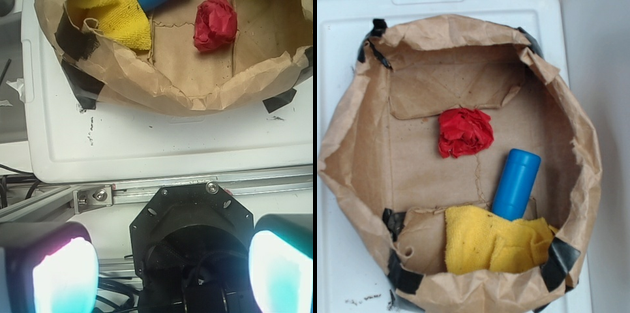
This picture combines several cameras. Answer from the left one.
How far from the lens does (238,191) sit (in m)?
0.274

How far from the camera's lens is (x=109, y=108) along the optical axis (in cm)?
28.3

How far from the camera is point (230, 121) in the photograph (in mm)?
271

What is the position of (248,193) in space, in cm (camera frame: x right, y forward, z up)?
(11.9, 27.4, -4.8)

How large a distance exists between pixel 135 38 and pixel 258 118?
0.180 metres

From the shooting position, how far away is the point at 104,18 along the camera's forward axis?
9.41 inches

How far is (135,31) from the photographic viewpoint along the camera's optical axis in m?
0.247

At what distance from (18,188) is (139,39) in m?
0.261

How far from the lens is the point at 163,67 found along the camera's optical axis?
0.881ft

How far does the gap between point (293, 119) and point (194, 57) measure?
0.496 feet

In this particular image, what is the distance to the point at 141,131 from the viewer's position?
0.921ft

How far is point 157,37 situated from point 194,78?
0.228 feet

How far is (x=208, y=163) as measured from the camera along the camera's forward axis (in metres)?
0.274

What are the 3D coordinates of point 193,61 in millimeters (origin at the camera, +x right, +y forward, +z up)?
(46, 267, 120)

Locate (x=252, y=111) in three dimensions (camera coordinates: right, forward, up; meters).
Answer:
(0.123, 0.269, 0.057)

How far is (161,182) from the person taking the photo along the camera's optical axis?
28.2 cm
